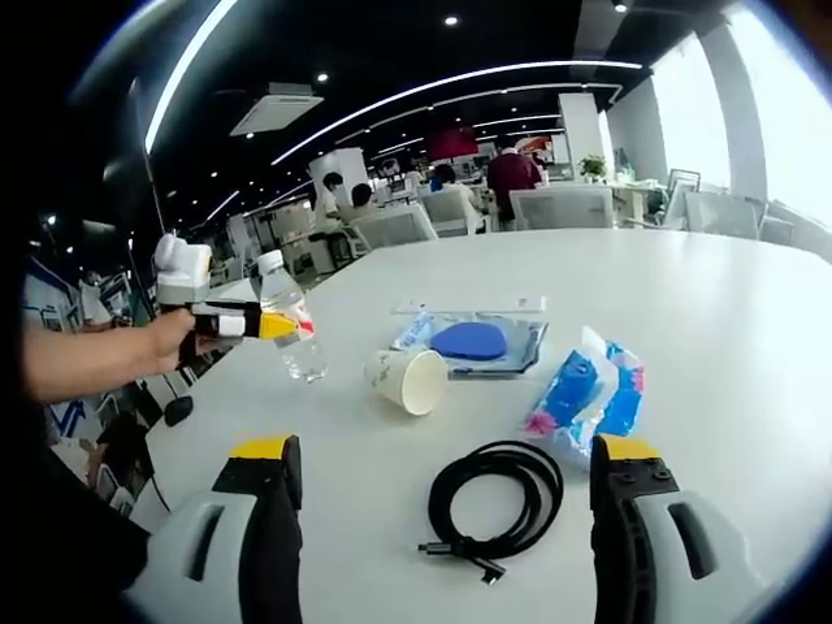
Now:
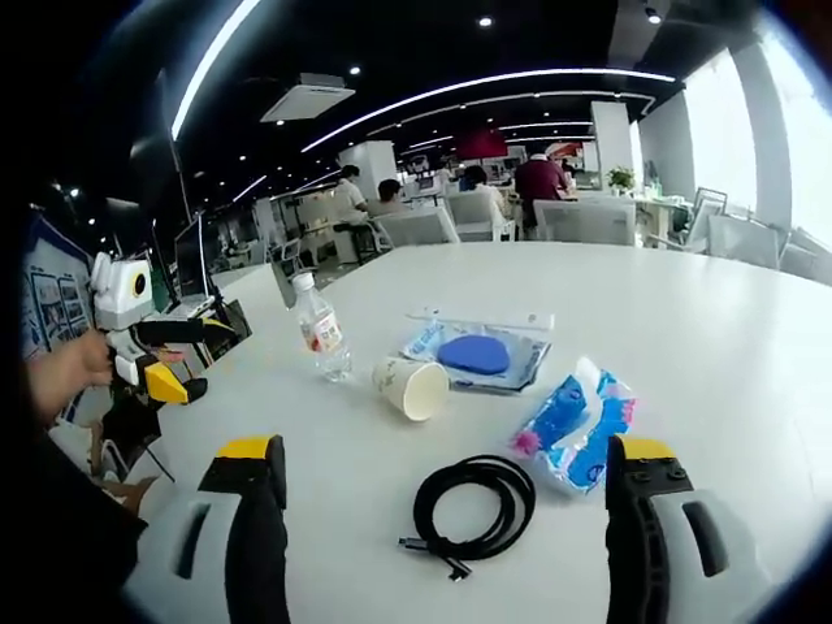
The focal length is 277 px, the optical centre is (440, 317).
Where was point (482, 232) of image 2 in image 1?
[458, 228]
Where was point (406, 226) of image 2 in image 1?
[381, 228]
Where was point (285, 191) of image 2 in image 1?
[258, 206]
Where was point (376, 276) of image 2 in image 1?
[356, 277]
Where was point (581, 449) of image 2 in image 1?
[599, 422]
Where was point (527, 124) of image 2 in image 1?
[495, 120]
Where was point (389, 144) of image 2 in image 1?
[358, 151]
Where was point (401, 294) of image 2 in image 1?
[384, 292]
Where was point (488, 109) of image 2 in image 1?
[456, 109]
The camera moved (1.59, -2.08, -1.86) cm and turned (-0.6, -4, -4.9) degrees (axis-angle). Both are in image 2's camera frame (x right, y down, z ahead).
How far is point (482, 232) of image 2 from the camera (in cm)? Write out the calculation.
Match in image 1: (458, 228)
Lens distortion: small
Without the rotation = (458, 228) rotated by (0.6, 4, 4.9) degrees = (485, 227)
Parallax in y = 227 − 232 = -5 px, too small to triangulate
Depth ≈ 254.4 cm
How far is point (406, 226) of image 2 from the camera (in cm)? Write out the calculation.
Match in image 1: (381, 228)
Lens distortion: small
Without the rotation = (381, 228) rotated by (0.6, 4, 4.9) degrees = (409, 222)
Parallax in y = 222 − 226 = -4 px, too small to triangulate
Depth ≈ 122.6 cm
